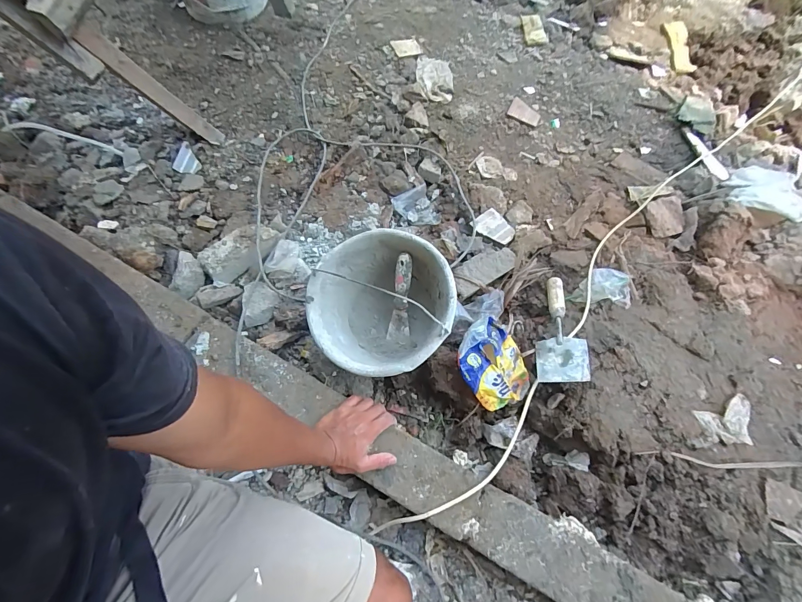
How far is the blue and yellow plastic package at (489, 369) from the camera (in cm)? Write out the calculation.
Endpoints: (478, 320), (512, 403)
Real size ≈ 17.9 cm
Apparent size = √((512 − 478)² + (403 − 320)²) = 90 px
Focal length ≈ 360 px
Depth = focal length × real size / apparent size = 360 × 17.9 / 90 = 71.6 cm
